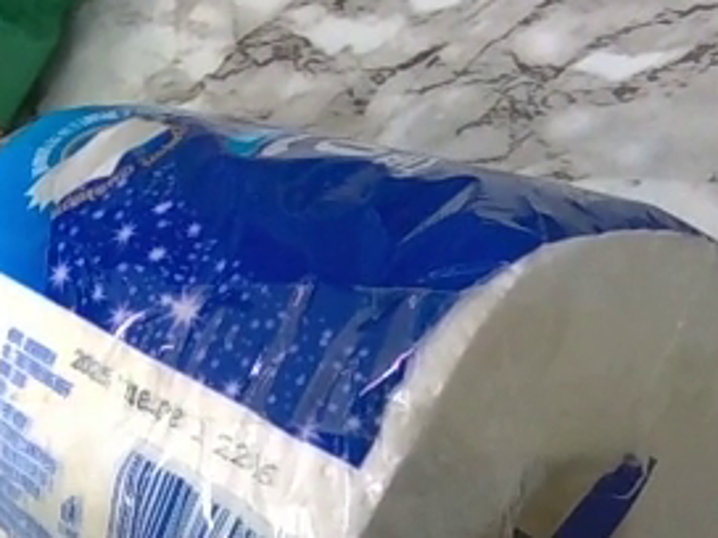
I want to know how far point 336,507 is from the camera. approximately 10.7 centimeters
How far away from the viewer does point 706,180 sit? approximately 20.0 centimeters
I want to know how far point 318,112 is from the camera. approximately 27.0 centimeters
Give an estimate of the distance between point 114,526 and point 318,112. approximately 16.1 centimeters
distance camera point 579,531 approximately 14.0 centimeters
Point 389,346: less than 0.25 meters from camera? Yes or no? yes
